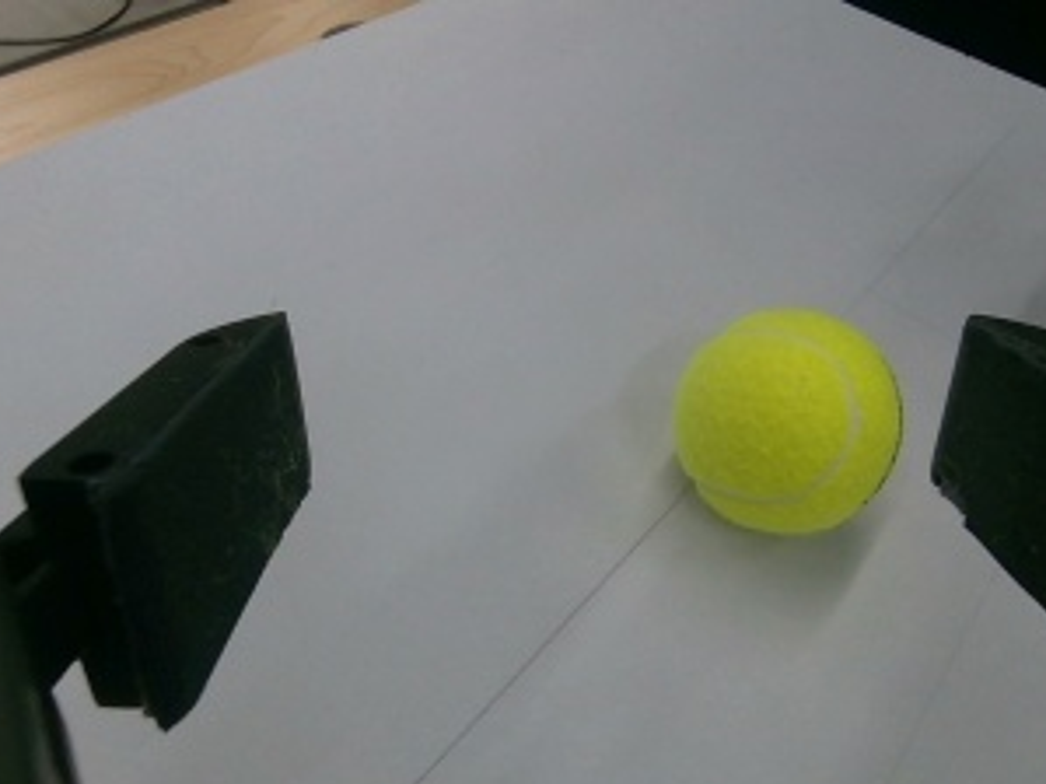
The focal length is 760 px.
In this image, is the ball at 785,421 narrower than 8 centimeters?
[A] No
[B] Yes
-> [B] Yes
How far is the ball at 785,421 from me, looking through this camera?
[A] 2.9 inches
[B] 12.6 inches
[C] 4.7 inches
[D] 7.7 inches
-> [D] 7.7 inches
